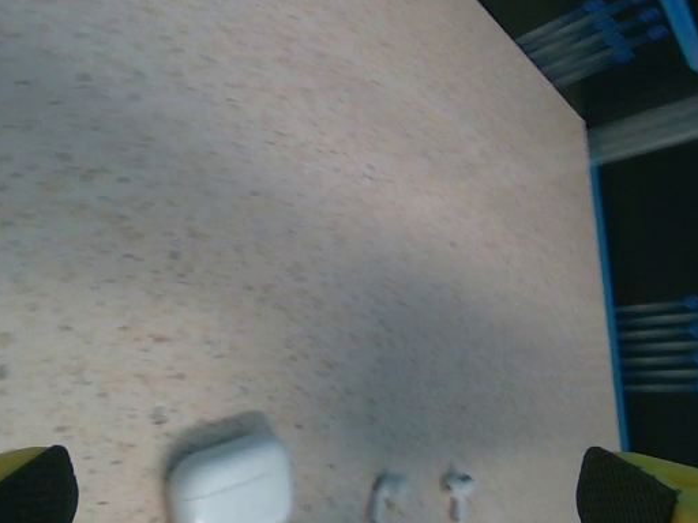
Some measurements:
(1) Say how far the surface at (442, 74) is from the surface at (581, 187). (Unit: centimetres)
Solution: 35.0
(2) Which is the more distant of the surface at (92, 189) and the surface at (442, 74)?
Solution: surface at (442, 74)
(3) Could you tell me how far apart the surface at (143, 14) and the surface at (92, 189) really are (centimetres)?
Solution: 9.4
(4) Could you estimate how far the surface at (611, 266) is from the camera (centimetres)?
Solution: 79.5
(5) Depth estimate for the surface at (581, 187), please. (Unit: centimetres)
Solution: 73.2
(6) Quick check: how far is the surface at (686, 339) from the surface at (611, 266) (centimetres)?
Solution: 13.9
